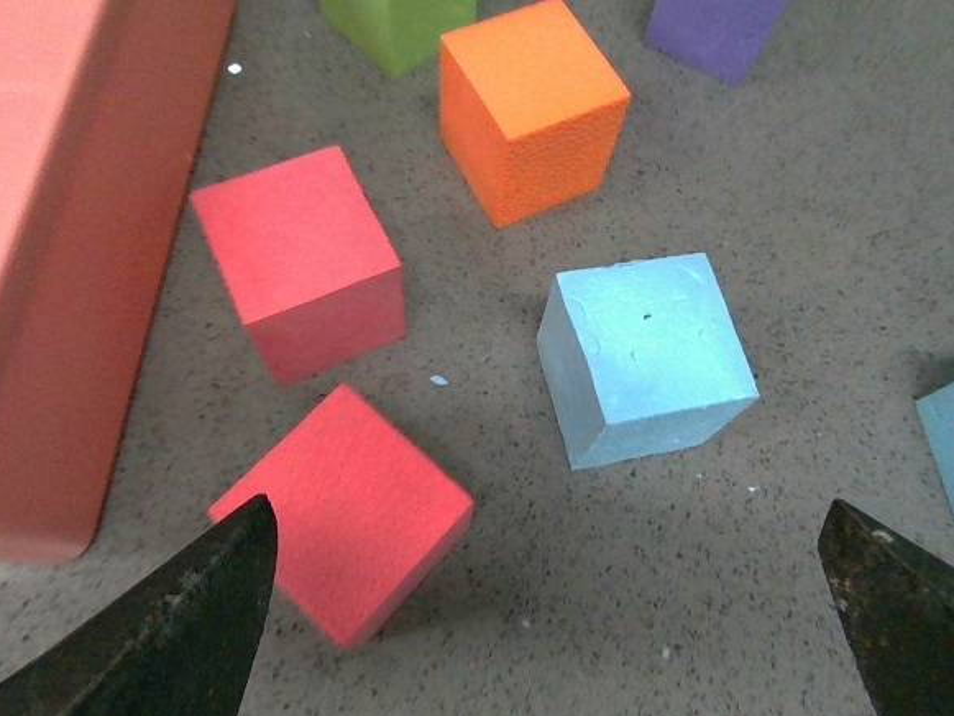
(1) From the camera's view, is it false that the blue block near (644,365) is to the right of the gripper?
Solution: no
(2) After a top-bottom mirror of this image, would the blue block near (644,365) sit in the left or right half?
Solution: right
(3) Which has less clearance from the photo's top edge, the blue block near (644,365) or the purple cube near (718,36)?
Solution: the purple cube
